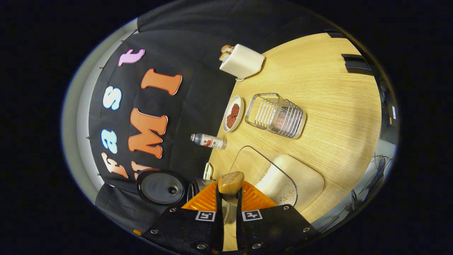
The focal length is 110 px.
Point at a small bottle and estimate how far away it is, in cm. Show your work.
Location: (208, 140)
Edge pixels: (190, 137), (226, 144)
Span in pixels = √((226 - 190)² + (144 - 137)²) = 37 px
True span ≈ 18.0 cm
Distance = focal length × true span / span in pixels = 110 × 18.0 / 37 = 53.5 cm
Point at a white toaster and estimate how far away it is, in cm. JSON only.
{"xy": [242, 62], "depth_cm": 36.3}
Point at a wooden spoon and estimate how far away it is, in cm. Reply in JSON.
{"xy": [230, 182], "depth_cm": 10.4}
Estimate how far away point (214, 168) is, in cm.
66.4
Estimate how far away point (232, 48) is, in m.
0.348
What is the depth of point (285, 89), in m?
0.273
